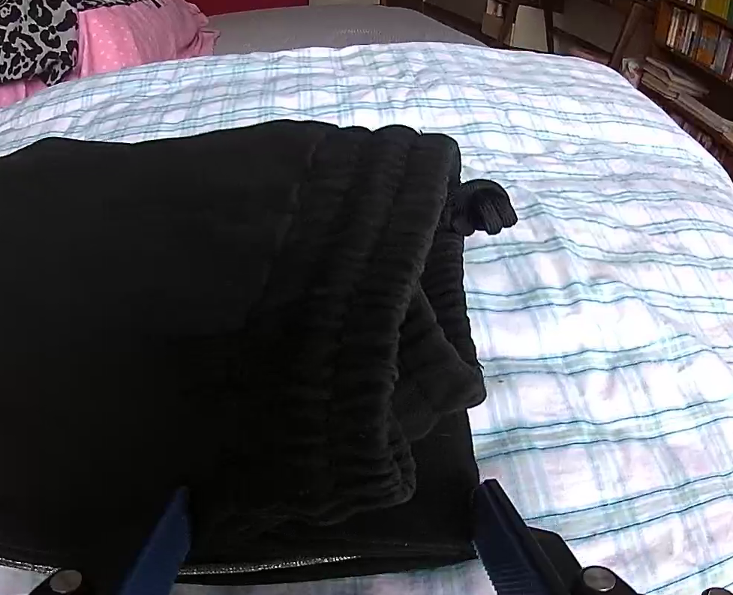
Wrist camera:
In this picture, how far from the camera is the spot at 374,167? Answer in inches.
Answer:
approx. 5.9 inches
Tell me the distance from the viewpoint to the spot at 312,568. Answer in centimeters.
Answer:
approx. 11.4 centimeters
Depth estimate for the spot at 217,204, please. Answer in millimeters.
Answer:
approx. 154 millimeters
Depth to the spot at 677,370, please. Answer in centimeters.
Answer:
approx. 17.5 centimeters
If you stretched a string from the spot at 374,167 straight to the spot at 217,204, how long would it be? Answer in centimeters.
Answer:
approx. 5.5 centimeters
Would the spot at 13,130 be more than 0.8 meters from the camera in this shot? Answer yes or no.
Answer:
no
